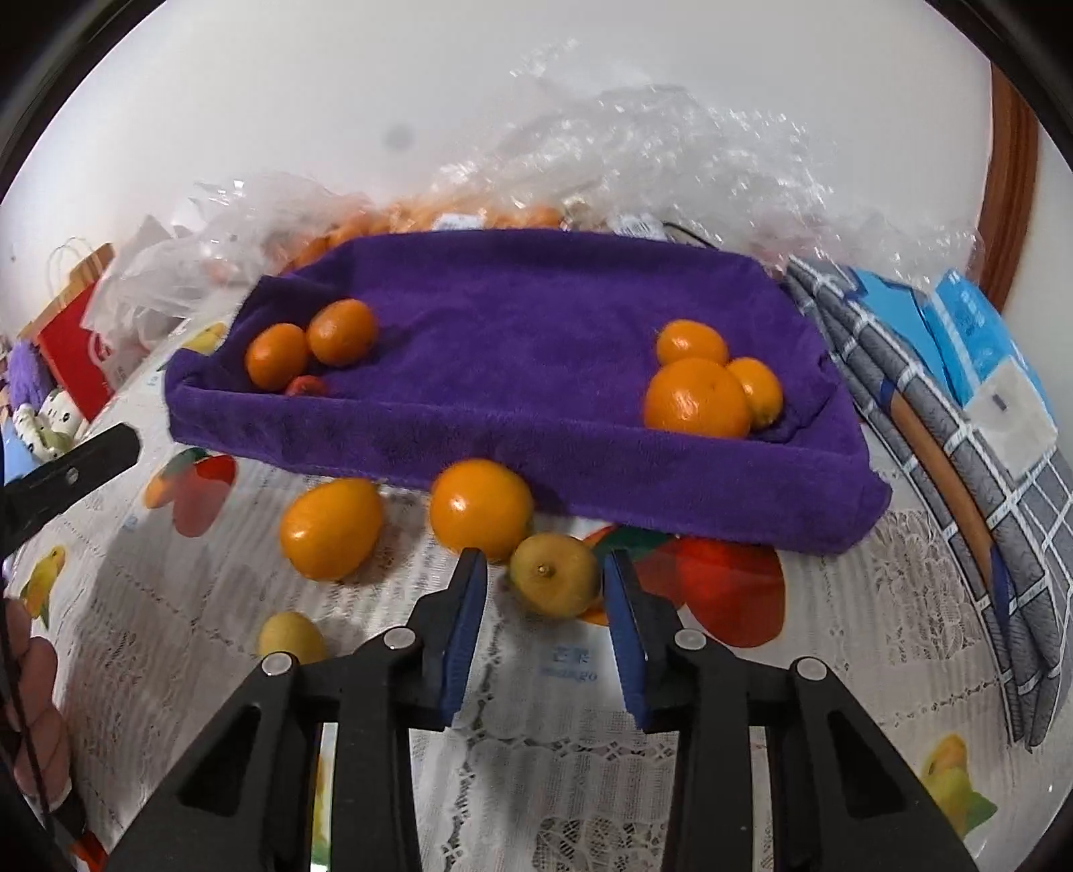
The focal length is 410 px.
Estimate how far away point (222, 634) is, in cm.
11.2
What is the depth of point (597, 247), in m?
0.270
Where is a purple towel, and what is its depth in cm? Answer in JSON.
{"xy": [537, 322], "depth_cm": 23.6}
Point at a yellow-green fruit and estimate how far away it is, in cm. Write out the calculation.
Location: (555, 574)
Edge pixels: (507, 575), (599, 575)
Size in the image = 599 − 507 = 92 px
Actual size ≈ 2.6 cm
Depth = focal length × actual size / size in the image = 410 × 2.6 / 92 = 11.6 cm
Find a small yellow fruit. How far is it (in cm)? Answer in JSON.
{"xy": [290, 638], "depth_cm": 10.0}
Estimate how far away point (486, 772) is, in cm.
9.2
